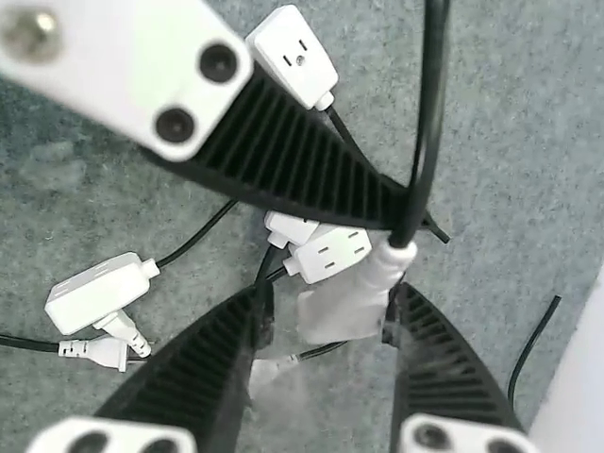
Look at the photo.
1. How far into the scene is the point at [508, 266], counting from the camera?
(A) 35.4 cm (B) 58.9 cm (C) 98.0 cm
A
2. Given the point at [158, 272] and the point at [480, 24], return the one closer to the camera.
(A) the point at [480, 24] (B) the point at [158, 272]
B
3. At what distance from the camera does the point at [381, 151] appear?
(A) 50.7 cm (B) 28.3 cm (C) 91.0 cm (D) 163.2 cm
B
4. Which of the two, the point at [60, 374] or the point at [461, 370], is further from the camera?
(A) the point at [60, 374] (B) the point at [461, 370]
A
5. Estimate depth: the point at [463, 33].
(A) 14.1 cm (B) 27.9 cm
B
